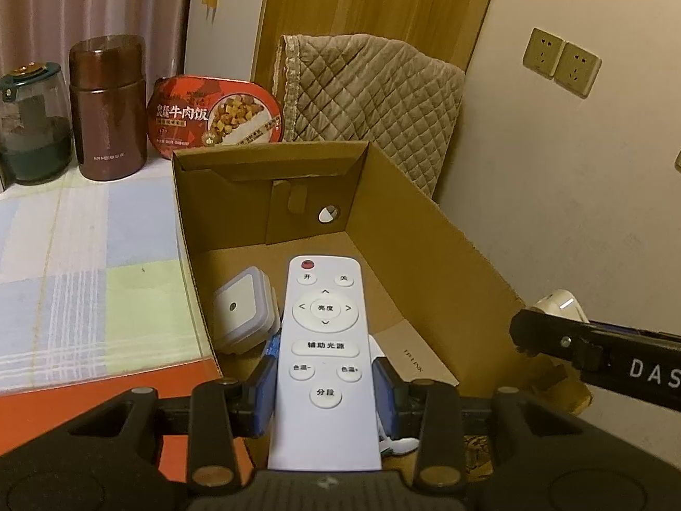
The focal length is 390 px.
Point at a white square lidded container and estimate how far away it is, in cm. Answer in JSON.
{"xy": [244, 313], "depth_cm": 31.4}
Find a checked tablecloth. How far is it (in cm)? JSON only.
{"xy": [25, 264], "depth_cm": 34.7}
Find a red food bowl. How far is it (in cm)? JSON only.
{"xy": [215, 118], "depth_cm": 51.4}
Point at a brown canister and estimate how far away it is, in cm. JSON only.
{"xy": [108, 107], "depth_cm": 41.9}
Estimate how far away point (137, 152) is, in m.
0.494
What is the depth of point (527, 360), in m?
0.260
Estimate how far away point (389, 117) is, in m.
0.713
